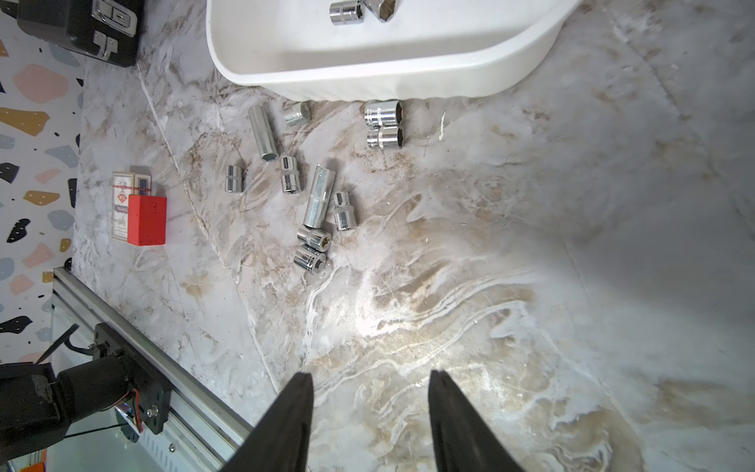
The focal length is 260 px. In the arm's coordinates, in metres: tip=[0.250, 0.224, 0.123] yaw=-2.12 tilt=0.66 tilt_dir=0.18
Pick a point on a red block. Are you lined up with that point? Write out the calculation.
Red block: at (146, 219)
Where the gripper would land if lowered straight down: (443, 311)
Gap right in the image ≈ -0.360 m
Gap up in the image ≈ 0.068 m
Image right, in the arm's axes = (cos(yaw), sin(yaw)) = (cos(-2.12), sin(-2.12)) = (-0.522, -0.853)
Image up, in the arm's axes = (-sin(yaw), cos(yaw)) = (0.853, -0.522)
Move = gap right * image right + gap up * image up = -0.360 * (-0.522, -0.853) + 0.068 * (0.853, -0.522) = (0.246, 0.272) m
New position = tip + move = (0.250, 0.224) + (0.246, 0.272) = (0.496, 0.496) m
Length of the move = sqrt(0.246^2 + 0.272^2) = 0.367 m
Lined up (within 0.02 m)? 0.367 >= 0.02, so no
